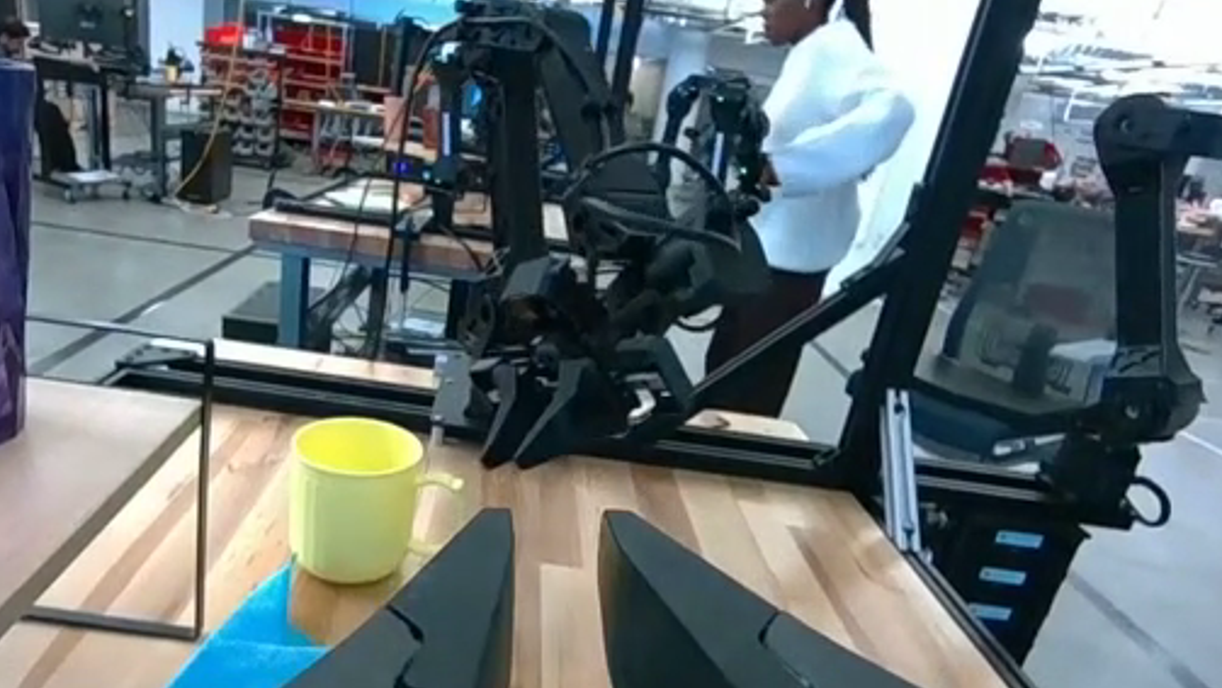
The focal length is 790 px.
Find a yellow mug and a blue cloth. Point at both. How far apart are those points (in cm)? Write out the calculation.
Yellow mug: pixel (341, 494), depth: about 49.5 cm
Blue cloth: pixel (256, 652), depth: about 36.1 cm
Gap across the image: about 6.1 cm
Depth gap = 49.5 - 36.1 = 13.4 cm
Straight-line distance = sqrt(gap across the image^2 + depth gap^2) = sqrt(6.1^2 + 13.4^2) = 14.7 cm
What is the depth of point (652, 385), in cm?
56.8
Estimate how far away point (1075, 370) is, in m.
2.44
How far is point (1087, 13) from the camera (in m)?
4.40
